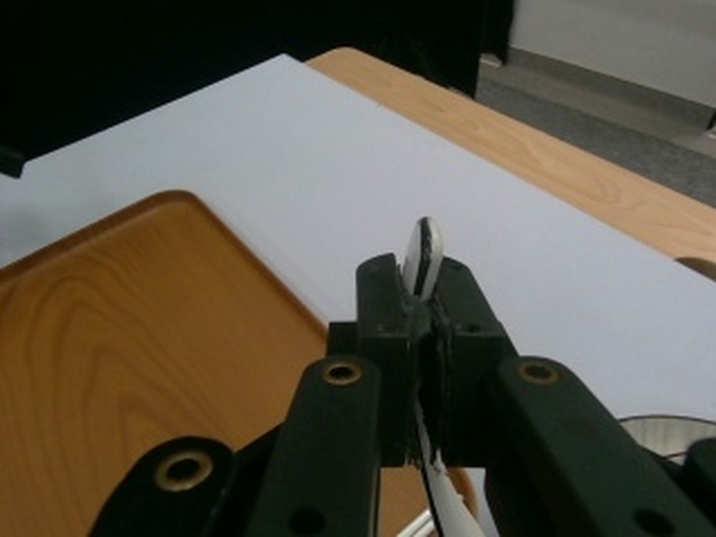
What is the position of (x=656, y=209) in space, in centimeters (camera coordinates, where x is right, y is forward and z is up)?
(25.5, 40.7, 5.1)

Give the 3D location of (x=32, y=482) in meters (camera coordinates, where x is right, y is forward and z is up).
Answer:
(-0.186, 0.281, -0.123)

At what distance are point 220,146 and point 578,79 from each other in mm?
1603

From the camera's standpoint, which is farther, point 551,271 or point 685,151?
point 685,151

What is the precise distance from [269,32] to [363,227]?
2.952ft

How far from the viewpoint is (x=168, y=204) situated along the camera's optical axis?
444mm

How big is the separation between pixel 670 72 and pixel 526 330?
5.150 feet

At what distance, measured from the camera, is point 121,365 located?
329mm

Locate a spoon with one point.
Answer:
(424,256)

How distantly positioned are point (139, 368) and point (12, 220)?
0.25 metres

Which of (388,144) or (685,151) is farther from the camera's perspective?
(685,151)

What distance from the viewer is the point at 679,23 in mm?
1381

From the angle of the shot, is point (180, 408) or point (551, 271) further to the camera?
point (551, 271)

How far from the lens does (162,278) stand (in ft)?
1.25

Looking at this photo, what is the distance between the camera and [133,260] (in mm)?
399

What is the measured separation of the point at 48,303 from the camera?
0.38 metres

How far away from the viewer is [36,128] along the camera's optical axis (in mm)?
825

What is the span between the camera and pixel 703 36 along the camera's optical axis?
53.20 inches
